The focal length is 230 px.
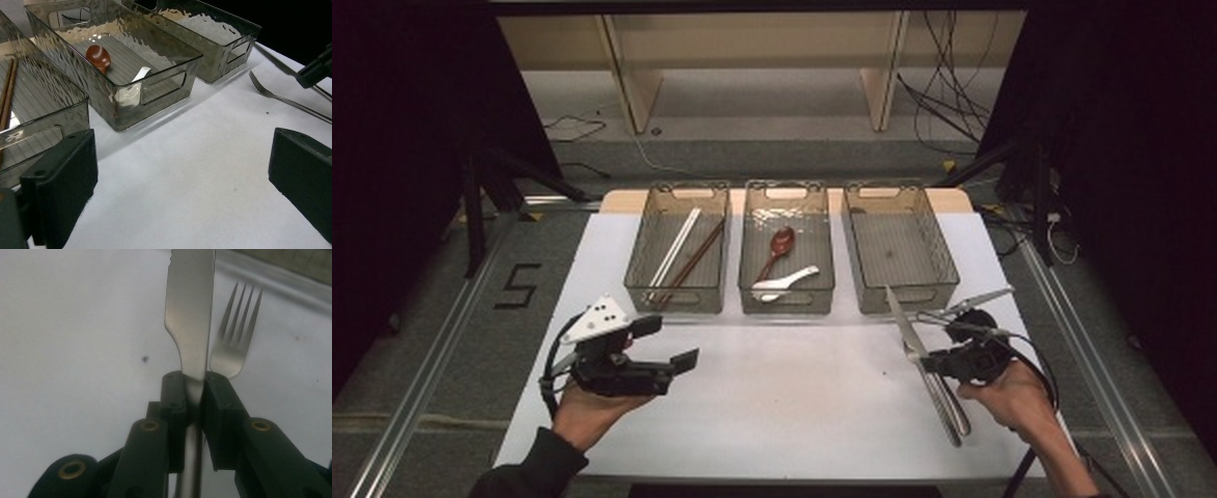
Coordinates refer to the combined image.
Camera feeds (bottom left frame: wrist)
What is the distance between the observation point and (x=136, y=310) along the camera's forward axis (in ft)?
0.599

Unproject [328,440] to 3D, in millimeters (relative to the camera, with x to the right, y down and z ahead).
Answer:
(103, 42, 139)

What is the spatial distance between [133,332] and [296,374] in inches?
4.83

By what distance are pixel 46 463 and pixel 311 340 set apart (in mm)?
210

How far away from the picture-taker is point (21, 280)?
0.210 metres

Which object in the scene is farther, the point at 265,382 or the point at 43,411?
the point at 43,411

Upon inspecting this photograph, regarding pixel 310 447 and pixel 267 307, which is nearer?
pixel 310 447

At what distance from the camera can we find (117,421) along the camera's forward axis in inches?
6.54

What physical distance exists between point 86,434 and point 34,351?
3.34 inches

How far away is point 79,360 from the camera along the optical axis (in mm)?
182

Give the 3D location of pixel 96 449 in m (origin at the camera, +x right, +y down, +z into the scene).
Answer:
(-0.051, 0.055, 0.164)

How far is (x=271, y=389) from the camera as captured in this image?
0.151m

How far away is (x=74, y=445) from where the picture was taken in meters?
0.168

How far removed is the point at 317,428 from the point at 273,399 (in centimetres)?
3.1

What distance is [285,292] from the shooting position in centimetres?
16.4

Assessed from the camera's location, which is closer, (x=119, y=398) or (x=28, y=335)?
(x=119, y=398)

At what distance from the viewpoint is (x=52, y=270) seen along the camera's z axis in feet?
0.677
